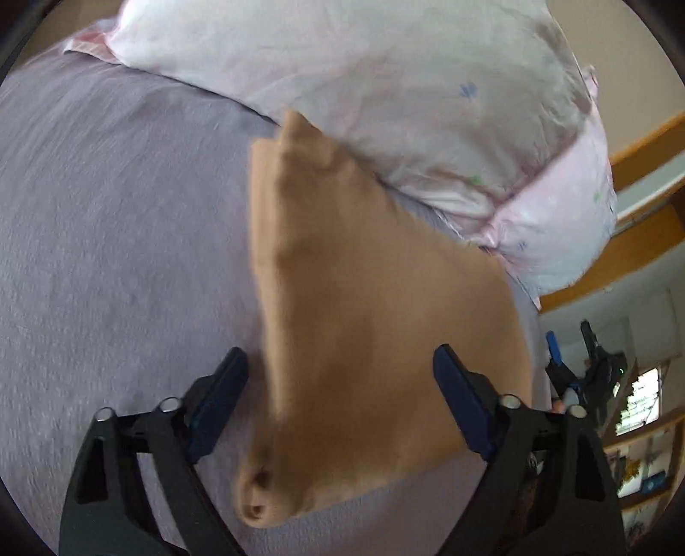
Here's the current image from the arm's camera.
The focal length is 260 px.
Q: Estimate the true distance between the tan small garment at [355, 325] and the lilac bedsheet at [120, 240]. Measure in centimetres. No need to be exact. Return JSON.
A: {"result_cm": 15}
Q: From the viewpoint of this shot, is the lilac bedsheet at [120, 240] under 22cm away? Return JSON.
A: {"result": true}
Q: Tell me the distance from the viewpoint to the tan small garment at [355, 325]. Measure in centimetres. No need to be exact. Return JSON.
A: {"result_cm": 17}
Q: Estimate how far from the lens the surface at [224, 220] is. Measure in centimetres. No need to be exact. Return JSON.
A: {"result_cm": 14}
